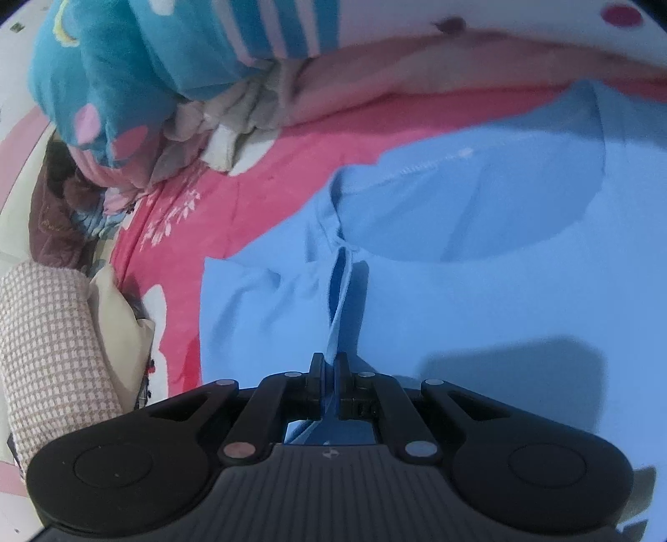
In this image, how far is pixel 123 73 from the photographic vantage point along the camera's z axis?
21.6cm

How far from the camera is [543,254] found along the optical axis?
11.5 centimetres

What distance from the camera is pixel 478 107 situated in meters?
0.154

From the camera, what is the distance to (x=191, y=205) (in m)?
0.363

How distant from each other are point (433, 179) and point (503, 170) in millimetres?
41

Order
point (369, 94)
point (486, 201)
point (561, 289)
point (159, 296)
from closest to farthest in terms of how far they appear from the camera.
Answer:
point (561, 289)
point (486, 201)
point (369, 94)
point (159, 296)

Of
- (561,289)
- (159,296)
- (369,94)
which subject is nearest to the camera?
(561,289)

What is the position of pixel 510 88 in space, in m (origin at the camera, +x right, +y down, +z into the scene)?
(0.112, -0.121, 0.140)

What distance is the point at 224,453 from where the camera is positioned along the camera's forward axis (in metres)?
0.054

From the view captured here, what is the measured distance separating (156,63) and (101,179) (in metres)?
0.365

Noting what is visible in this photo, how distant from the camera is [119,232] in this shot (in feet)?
1.915

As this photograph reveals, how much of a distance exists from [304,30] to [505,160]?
13.9 cm

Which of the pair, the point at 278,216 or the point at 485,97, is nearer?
the point at 485,97

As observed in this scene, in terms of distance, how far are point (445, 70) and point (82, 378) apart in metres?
0.451

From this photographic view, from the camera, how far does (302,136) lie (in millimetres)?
256

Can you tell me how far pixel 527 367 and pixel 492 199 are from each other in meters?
0.083

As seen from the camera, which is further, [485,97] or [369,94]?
[369,94]

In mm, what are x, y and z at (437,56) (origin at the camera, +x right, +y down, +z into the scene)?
(68, -143, 148)

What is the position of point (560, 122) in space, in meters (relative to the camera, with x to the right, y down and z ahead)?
(0.126, -0.089, 0.118)

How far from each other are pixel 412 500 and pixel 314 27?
0.690 ft

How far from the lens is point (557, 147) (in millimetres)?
118

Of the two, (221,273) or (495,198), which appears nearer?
(495,198)

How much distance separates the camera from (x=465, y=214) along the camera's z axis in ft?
0.475
